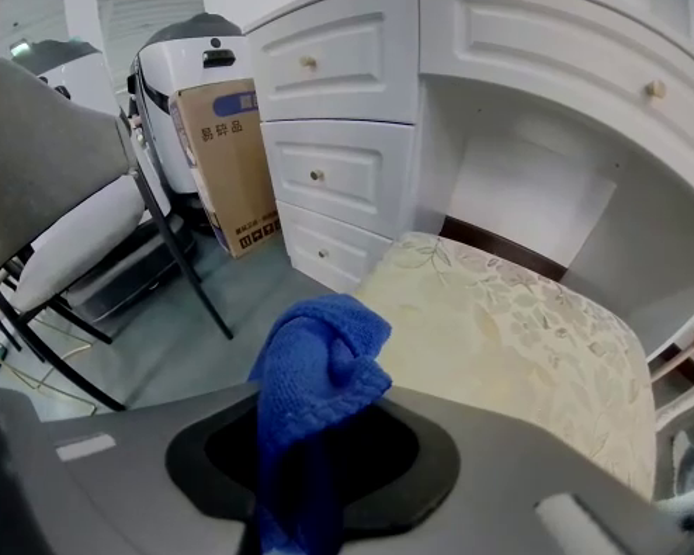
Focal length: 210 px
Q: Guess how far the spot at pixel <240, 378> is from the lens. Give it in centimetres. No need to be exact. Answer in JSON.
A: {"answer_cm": 51}
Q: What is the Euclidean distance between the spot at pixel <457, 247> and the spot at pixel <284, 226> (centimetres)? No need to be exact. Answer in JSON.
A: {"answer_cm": 56}
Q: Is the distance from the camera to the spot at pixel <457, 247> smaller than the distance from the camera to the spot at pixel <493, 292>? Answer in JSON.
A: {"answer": false}
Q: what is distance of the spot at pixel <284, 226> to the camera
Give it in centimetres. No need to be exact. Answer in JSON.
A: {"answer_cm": 65}
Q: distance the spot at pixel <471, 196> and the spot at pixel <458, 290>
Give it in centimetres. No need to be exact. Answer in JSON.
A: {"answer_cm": 85}
